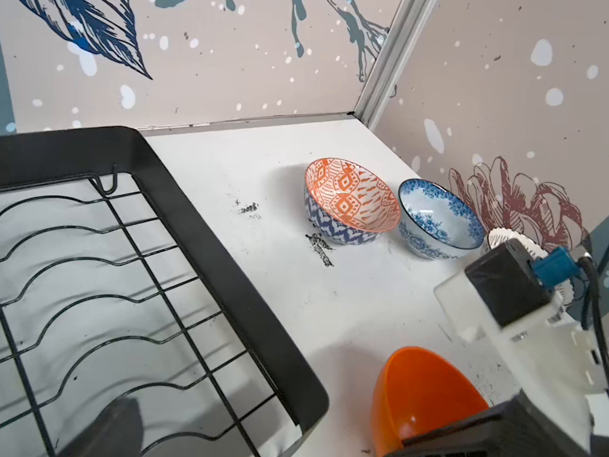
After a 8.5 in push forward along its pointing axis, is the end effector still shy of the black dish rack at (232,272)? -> No
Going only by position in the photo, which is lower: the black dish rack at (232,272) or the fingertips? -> The fingertips
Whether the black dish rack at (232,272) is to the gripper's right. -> No
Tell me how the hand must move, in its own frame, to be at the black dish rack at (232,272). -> Left by 2.4 in / down by 3.2 in / forward by 6.5 in
